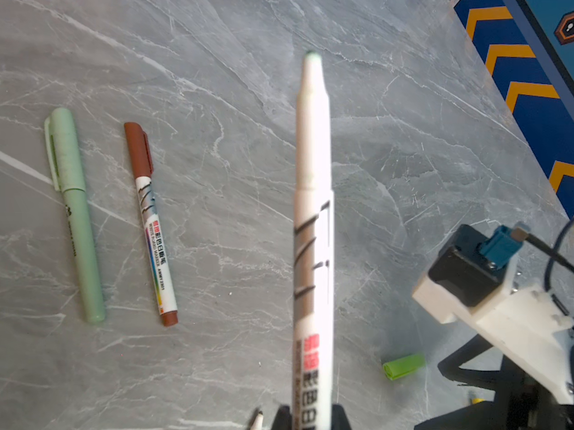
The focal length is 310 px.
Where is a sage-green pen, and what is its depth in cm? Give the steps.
Location: (60, 133)
Endpoints: (55, 109), (93, 322)
Size in pixels = √((93 - 55)² + (322 - 109)²) = 216 px
True size ≈ 13.5 cm
Distance from the camera = focal length × true size / size in pixels = 310 × 13.5 / 216 = 19.4 cm
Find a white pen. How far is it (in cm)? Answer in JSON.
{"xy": [314, 198], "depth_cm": 7.2}
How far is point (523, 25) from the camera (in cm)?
55.8
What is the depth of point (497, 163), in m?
0.467
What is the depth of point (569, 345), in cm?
18.6
